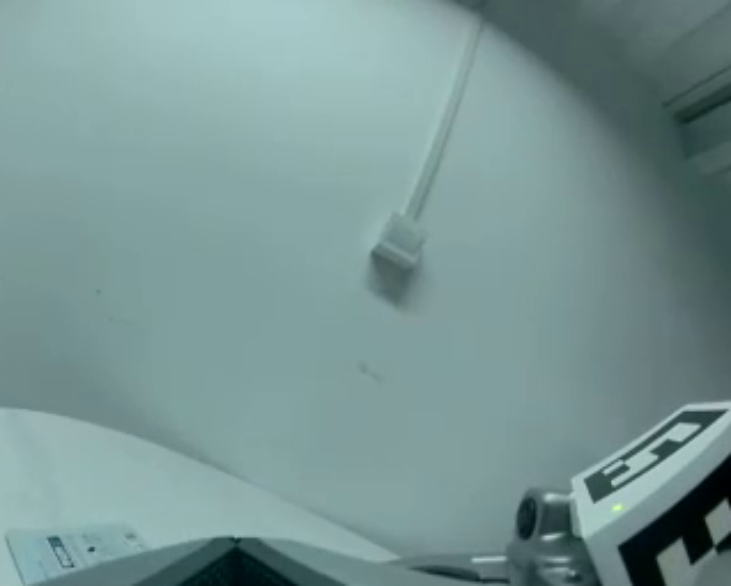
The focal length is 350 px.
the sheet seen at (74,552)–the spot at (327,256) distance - 632 millimeters.
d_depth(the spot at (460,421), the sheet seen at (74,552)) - 579 millimeters.
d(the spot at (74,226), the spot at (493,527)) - 1165 millimeters.
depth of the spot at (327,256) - 705 millimeters.
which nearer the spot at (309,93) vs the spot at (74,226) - The spot at (74,226).
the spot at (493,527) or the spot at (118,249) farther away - The spot at (493,527).
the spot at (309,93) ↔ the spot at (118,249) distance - 538 millimeters.
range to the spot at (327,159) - 740 millimeters.
